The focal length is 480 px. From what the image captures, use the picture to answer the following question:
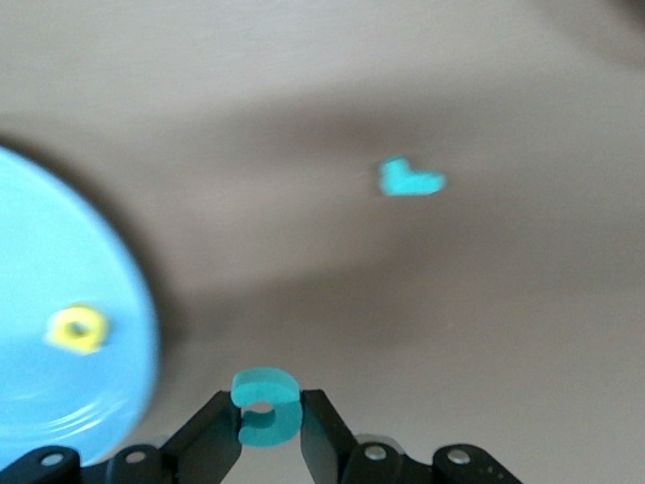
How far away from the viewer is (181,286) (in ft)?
0.806

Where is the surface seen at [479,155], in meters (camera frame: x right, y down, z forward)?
(0.074, -0.041, 0.229)

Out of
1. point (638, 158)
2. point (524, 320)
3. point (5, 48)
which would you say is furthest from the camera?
point (524, 320)

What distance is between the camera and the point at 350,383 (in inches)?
10.65

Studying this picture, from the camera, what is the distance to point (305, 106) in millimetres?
217

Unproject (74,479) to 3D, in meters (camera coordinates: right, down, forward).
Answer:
(-0.055, 0.053, 0.103)

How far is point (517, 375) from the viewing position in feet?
0.893

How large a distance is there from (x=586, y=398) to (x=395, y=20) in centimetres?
23.2

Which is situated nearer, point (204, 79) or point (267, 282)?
point (204, 79)

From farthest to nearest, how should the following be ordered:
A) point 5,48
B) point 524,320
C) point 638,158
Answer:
point 524,320 → point 638,158 → point 5,48

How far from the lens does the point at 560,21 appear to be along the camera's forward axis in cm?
20.9

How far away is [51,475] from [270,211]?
0.496 ft

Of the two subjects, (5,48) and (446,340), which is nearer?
(5,48)

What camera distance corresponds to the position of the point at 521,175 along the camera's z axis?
0.764ft

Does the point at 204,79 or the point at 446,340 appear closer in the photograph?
the point at 204,79

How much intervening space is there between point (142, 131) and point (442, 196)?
146mm

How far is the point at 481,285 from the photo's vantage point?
252 millimetres

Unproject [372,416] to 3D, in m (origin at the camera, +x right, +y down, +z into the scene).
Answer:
(0.029, 0.101, 0.279)

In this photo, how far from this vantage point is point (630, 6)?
20.9 cm

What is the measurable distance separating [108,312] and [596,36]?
0.264 m

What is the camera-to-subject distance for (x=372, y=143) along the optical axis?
224 mm

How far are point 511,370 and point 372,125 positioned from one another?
0.158m

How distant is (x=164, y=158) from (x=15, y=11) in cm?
8.7
